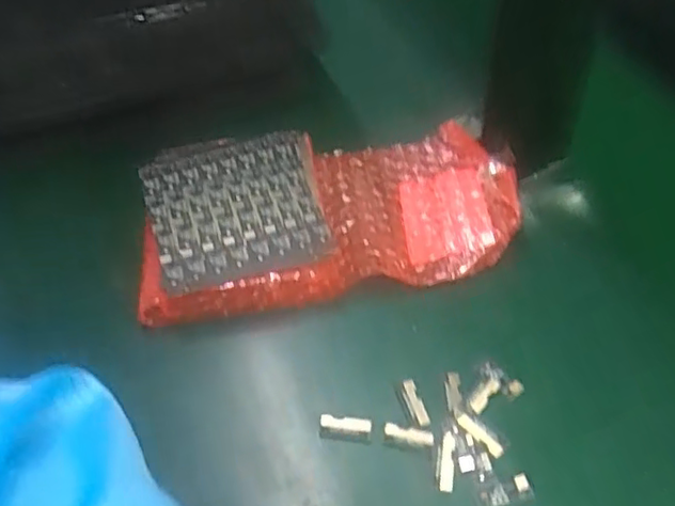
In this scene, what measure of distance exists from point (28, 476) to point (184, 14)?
11.23 inches

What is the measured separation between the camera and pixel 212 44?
0.431 meters

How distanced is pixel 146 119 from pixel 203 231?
113 mm

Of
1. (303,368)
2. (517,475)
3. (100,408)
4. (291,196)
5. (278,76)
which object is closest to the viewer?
(100,408)

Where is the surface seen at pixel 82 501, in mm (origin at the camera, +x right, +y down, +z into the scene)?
(-87, 85, 229)

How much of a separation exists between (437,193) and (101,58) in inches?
8.79

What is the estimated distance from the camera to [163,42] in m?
0.421

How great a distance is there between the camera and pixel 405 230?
39.7 cm

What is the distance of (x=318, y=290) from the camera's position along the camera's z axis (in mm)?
372

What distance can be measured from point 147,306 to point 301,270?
8.6cm

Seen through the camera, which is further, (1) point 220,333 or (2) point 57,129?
(2) point 57,129

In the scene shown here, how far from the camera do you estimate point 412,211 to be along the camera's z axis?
16.14 inches

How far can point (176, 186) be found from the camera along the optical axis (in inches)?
16.04

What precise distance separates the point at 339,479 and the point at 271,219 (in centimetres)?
15.1

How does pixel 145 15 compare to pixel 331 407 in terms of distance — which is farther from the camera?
pixel 145 15

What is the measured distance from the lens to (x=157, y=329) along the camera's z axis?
374mm

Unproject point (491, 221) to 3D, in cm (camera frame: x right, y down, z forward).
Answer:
(8.9, -1.8, 38.5)

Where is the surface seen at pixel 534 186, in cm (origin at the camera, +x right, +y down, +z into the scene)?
(12.4, -4.2, 42.0)

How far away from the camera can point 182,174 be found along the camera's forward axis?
412 mm

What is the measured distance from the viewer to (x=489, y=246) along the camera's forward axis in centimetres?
37.7

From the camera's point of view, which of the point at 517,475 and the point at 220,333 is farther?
the point at 220,333

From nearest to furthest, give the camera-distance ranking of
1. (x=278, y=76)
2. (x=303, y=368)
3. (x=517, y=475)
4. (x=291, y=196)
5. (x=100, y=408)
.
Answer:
(x=100, y=408)
(x=517, y=475)
(x=303, y=368)
(x=291, y=196)
(x=278, y=76)

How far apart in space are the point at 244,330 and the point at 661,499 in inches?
8.59
